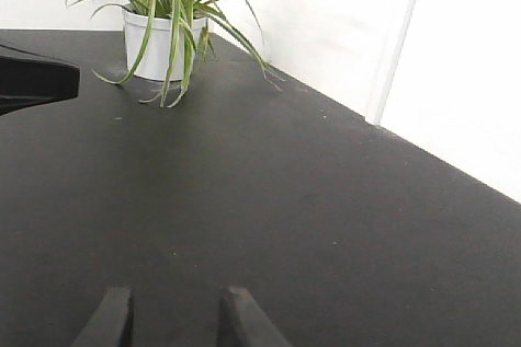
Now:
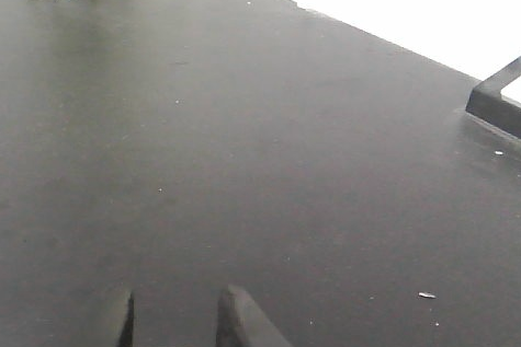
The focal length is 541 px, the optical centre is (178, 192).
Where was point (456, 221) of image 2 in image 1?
out of view
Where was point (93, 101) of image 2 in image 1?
[269, 240]
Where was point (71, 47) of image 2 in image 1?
[214, 173]
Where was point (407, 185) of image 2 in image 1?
out of view
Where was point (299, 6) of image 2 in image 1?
[369, 122]
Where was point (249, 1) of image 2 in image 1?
[325, 115]
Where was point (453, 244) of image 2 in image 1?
out of view
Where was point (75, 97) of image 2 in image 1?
[253, 237]
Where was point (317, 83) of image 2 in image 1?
[431, 222]
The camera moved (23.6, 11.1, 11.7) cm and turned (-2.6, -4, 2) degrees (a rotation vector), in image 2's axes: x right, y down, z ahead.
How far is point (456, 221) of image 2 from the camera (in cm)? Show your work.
In image 1: out of view, so can't triangulate
Depth ≈ 36.2 cm
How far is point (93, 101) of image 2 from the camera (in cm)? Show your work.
In image 1: (269, 240)
Lens distortion: small
Corrected for the turn = (269, 240) rotated by (2.6, 4, -2) degrees = (309, 212)
Shift in x = 309 - 93 = 216 px
Pixels from centre = 309 - 178 = 131 px
Depth = (focal length × move right - pixels from centre × move ahead) / shift = (541 × 23.6 - 131 × 11.7) / 216 = (12767.6 - 1532.7) / 216 = 11234.9 / 216 = 52.0 cm
